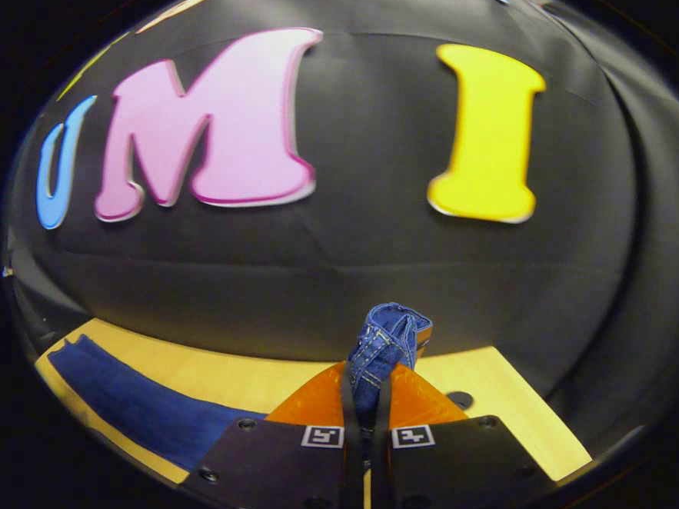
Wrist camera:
Q: What's the spatial distance between the surface at (568, 251) and the surface at (203, 366) (mm)?
A: My estimate is 886 mm.
Q: Taking depth into account, what's the distance between the surface at (404, 249) and the surface at (465, 210) (mm)?
A: Close to 120 mm.
Q: Give me the depth of the surface at (465, 210). Answer in mm.
A: That's 338 mm.
Q: Compare the depth of the surface at (568, 251) and the surface at (528, 357). Which is farther?
A: The surface at (528, 357), by depth.
Q: Given the surface at (404, 249) and the surface at (267, 386), return the one closer to the camera.
A: The surface at (404, 249) sits closer.
Q: Can you estimate how far the surface at (528, 357) is from the surface at (525, 191) (mm)?
A: About 486 mm.
Q: Tell me the distance between the camera and the surface at (203, 366). Answer in mm.
A: It's roughly 480 mm from the lens.
